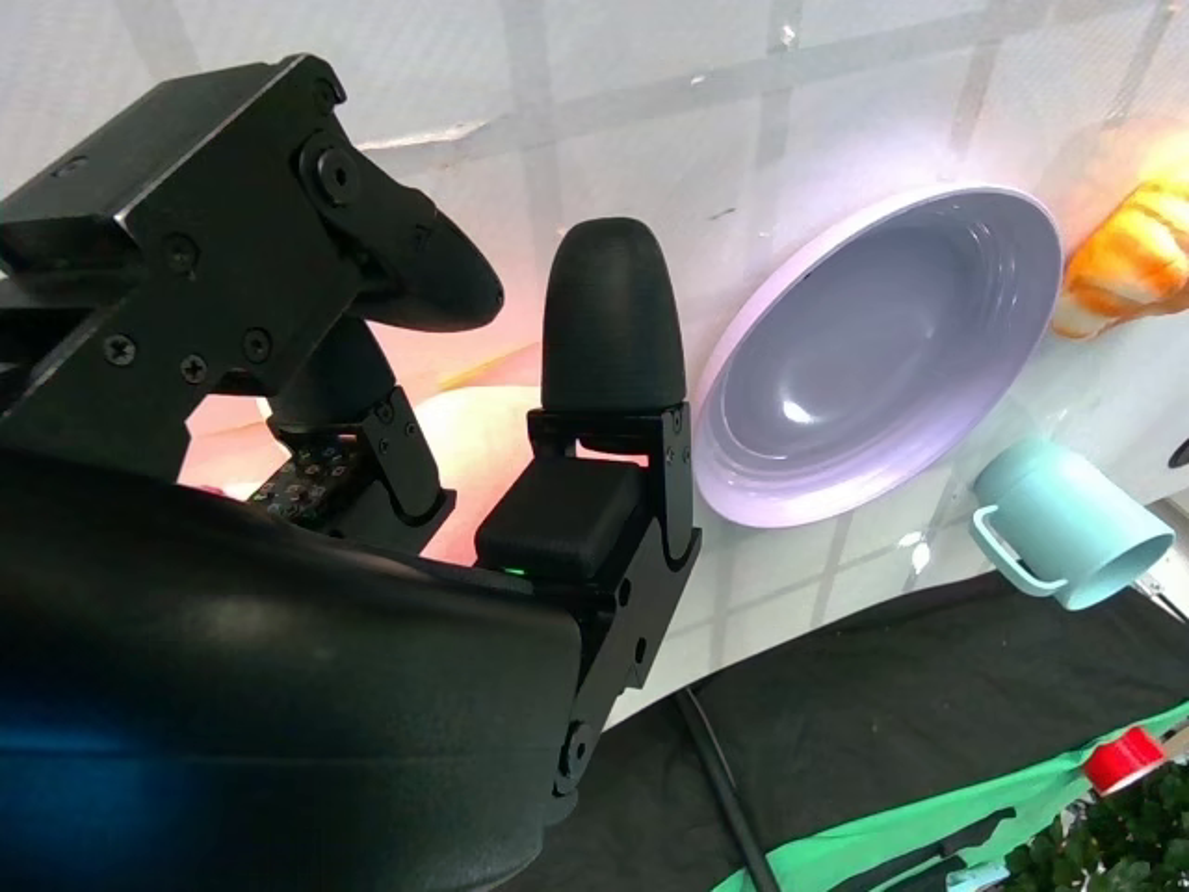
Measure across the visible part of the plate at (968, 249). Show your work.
Real size ≈ 18.8 cm
Edge pixels: (714, 510), (1030, 195)
Size in the image = √((1030 - 714)² + (510 - 195)²) = 446 px
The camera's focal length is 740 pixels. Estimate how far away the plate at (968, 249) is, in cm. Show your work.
Distance from the camera = focal length · real size / size in the image = 740 · 18.8 / 446 = 31.2 cm
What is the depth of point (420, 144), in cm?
21.8
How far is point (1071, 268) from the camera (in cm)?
36.1
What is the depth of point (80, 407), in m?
0.063
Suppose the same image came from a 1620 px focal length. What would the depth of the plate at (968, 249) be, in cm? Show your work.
Distance from the camera = focal length · real size / size in the image = 1620 · 18.8 / 446 = 68.3 cm
